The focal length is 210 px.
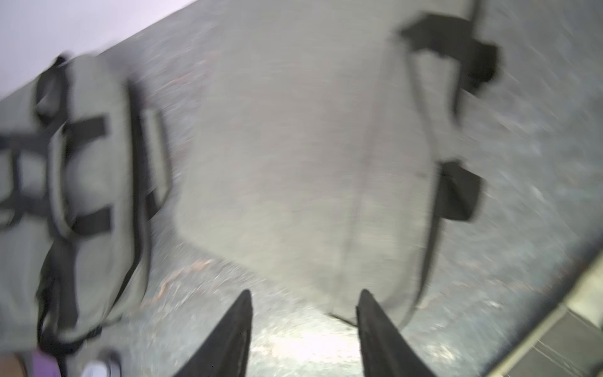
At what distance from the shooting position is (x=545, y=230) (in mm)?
193

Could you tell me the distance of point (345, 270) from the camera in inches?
7.52

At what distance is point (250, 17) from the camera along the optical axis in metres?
0.290

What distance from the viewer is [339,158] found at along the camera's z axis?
20.3 cm

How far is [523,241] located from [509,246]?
12 mm

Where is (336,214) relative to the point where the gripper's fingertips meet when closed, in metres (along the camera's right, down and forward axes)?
(0.034, -0.027, 0.103)

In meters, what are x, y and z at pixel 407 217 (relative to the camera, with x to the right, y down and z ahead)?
(0.094, 0.025, 0.185)

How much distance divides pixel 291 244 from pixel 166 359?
0.276 metres

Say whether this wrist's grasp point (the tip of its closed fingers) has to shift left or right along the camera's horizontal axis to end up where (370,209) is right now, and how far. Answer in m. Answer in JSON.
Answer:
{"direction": "right", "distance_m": 0.063}

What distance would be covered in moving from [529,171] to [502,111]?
0.195ft

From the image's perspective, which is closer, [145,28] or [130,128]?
[130,128]

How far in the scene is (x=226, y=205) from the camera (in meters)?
0.244

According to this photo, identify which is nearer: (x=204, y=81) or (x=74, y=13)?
(x=204, y=81)

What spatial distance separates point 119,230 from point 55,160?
14.4cm

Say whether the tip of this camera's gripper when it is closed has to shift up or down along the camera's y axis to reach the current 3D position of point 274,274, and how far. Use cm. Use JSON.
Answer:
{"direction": "down", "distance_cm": 3.1}

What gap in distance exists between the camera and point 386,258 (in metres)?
0.184

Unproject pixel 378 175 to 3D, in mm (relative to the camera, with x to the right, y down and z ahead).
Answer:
(72, -10, 193)

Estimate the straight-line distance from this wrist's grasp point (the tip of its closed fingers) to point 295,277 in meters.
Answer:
0.114

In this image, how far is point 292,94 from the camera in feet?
0.750

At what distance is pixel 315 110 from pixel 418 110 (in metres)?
0.095

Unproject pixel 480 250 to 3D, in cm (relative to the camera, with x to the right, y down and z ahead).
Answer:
(17.7, 5.8, 20.6)

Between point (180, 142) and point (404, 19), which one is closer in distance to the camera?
point (404, 19)

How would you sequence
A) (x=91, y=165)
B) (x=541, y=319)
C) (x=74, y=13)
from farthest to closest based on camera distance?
(x=74, y=13) → (x=91, y=165) → (x=541, y=319)

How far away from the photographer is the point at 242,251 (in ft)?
0.750

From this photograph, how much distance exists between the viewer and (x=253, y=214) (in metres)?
0.227

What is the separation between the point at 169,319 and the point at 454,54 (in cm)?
46.4

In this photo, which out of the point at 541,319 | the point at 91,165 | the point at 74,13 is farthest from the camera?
the point at 74,13
